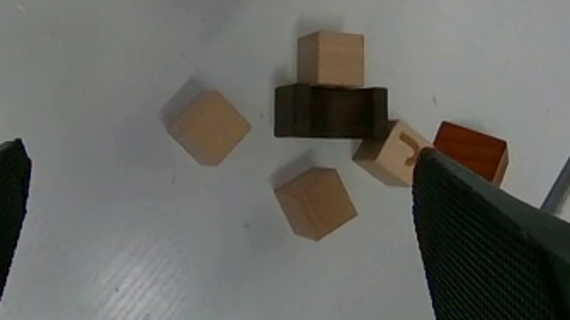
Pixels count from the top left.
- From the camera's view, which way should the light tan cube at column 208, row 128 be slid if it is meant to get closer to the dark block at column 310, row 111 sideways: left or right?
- right
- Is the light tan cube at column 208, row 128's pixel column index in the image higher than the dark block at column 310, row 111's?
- no
